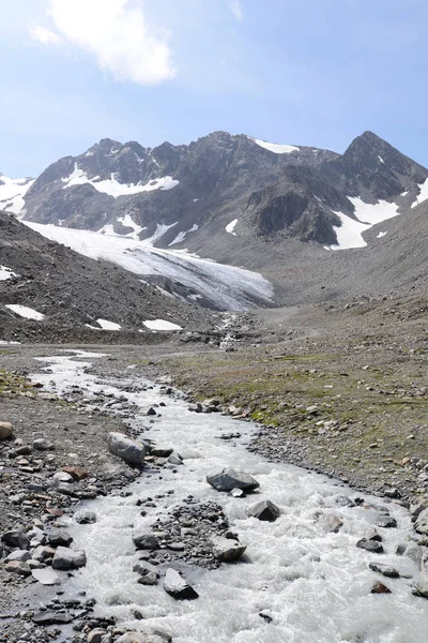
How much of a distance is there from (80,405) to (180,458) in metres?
9.25

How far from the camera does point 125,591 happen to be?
1102 centimetres

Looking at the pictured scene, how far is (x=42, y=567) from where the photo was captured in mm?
11281

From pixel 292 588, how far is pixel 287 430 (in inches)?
490

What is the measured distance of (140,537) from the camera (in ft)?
42.5

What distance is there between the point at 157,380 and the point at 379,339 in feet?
78.1

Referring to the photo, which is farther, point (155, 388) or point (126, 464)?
point (155, 388)

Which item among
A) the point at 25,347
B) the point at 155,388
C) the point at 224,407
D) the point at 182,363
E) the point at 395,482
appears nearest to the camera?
the point at 395,482

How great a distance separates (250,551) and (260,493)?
3.75m

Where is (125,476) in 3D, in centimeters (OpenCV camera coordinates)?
(-314, 549, 1745)

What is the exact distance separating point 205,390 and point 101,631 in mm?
23882

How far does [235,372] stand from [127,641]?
93.8 feet

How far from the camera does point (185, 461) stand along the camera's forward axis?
65.4 ft

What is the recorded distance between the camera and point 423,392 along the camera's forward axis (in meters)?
26.0

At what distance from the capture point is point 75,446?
19.1 m

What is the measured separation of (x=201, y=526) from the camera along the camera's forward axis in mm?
14094

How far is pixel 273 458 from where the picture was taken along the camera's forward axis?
20438 mm

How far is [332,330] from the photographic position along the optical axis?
68.4 m

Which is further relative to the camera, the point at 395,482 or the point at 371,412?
the point at 371,412

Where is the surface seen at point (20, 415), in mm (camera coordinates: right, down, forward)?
(-8709, 4222, 22156)

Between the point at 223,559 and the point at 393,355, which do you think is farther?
the point at 393,355

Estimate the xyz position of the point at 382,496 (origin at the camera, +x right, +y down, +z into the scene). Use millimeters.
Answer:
(5590, 5803, 16297)

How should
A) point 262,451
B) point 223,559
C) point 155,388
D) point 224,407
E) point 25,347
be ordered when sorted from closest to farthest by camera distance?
1. point 223,559
2. point 262,451
3. point 224,407
4. point 155,388
5. point 25,347
